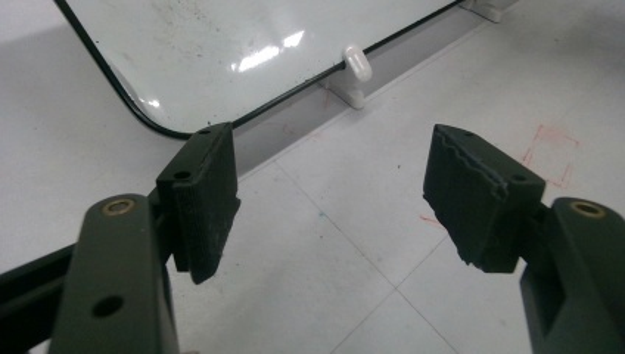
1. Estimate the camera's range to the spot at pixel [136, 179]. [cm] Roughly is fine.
17 cm.
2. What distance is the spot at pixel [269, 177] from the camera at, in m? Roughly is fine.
0.18 m.
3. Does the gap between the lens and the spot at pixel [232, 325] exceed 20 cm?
No.
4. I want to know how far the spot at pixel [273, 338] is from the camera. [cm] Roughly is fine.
13 cm.
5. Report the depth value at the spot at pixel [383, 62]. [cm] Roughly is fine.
24 cm.
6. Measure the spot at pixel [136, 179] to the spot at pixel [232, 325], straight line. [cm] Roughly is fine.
9 cm.
